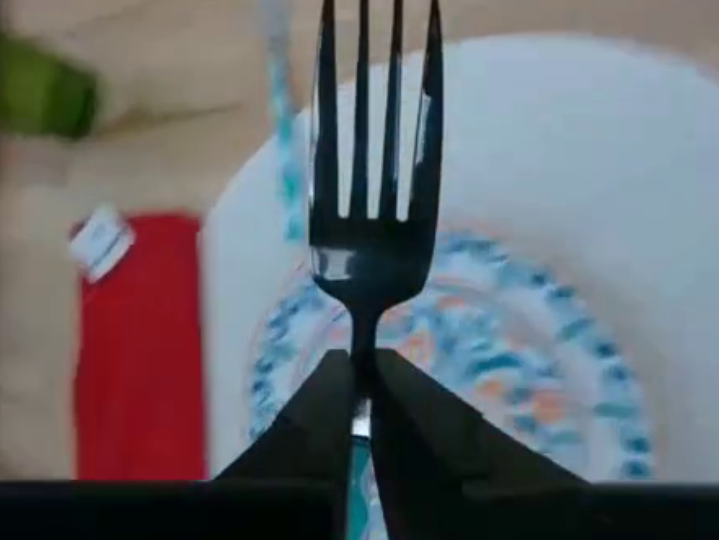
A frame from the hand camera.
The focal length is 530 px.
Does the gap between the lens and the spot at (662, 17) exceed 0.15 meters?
Yes

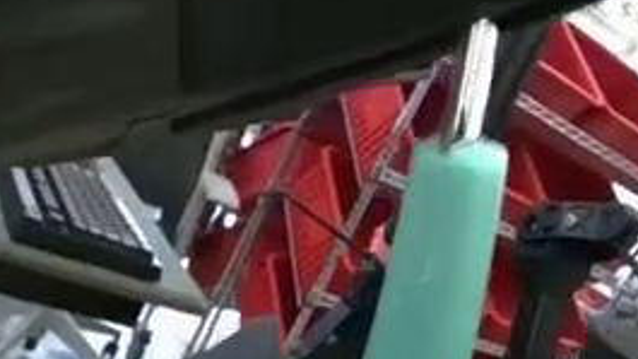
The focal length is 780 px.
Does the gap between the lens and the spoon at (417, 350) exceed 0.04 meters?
Yes

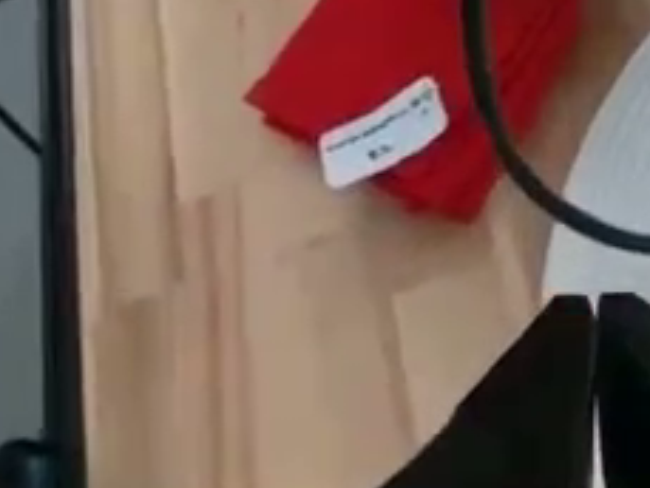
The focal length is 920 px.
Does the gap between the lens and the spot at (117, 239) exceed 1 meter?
No

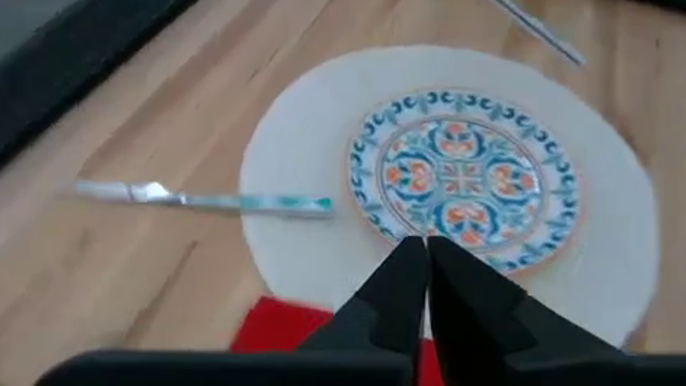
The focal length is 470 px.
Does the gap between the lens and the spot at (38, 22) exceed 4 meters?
No

